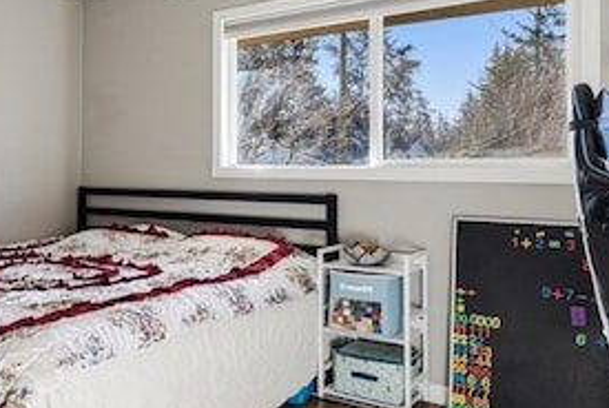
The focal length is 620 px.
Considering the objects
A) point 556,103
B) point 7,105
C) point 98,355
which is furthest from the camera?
point 7,105

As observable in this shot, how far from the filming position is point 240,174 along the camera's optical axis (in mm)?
3909

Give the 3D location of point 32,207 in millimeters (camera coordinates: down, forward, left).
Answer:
(27, 4154, 1946)

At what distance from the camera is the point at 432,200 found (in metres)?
3.42

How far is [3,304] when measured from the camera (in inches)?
82.4

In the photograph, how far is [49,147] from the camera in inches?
168

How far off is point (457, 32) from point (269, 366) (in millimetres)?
1978

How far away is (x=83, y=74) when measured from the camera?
4.50 m

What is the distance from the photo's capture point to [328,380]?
11.5 feet

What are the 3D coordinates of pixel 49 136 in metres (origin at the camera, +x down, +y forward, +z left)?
(-0.49, 4.25, 1.86)

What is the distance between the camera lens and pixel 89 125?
449 centimetres

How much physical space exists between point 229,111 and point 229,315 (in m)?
1.76

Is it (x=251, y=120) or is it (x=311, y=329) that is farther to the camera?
(x=251, y=120)

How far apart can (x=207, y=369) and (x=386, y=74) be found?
1.97 metres

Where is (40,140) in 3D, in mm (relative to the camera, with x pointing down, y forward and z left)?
(-452, 4182, 1897)

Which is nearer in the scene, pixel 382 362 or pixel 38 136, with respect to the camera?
pixel 382 362

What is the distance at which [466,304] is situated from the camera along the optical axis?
10.9 ft

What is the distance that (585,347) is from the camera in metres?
3.11

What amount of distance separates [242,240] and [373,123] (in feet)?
3.24

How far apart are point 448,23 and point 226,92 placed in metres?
1.37

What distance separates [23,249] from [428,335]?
7.62 feet

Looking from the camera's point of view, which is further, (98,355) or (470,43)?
(470,43)

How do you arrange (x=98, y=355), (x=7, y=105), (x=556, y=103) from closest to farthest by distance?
(x=98, y=355) → (x=556, y=103) → (x=7, y=105)
